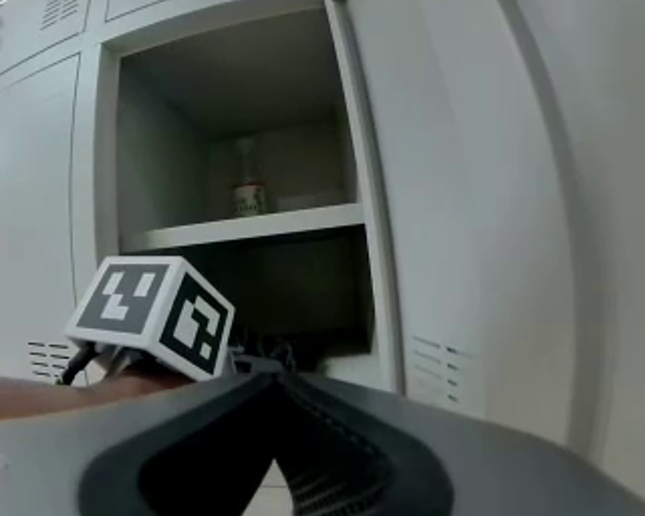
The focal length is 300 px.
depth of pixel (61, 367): 9.3 inches
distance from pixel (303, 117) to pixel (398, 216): 17.3 inches
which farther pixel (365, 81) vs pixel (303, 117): Pixel (303, 117)
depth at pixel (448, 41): 5.1 inches
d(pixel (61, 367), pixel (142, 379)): 7.1 inches
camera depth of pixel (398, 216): 8.7 inches
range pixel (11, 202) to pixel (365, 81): 15.5 inches
